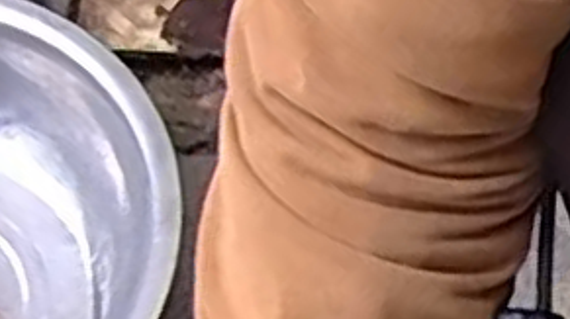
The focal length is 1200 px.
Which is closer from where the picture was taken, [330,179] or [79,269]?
[330,179]

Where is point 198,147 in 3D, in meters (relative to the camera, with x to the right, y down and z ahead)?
(-0.059, -0.008, 0.818)

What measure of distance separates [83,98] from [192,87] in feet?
0.475

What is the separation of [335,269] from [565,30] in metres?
0.090

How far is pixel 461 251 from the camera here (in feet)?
1.149

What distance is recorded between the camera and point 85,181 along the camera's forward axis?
0.759m

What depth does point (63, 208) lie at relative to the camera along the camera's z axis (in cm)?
77.3

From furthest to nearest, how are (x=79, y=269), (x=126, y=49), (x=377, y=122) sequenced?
(x=126, y=49)
(x=79, y=269)
(x=377, y=122)

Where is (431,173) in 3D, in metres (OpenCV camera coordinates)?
(0.041, 0.004, 0.337)

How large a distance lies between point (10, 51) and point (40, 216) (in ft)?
0.354

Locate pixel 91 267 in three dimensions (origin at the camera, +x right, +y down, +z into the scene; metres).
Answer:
(-0.121, 0.067, 0.749)

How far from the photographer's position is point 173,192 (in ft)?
2.149

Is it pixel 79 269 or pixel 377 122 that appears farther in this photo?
pixel 79 269

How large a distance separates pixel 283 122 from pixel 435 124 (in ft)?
0.139

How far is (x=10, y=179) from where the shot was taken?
0.780 m

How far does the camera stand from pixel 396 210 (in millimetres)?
335

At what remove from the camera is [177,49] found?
0.854 meters

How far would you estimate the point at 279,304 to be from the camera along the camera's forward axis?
0.339 meters

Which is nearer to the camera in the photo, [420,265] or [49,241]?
[420,265]

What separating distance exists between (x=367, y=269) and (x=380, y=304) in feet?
0.036

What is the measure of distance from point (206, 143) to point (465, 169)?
1.616 feet

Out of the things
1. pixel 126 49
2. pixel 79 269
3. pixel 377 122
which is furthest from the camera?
pixel 126 49

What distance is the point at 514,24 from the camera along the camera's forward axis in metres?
0.299
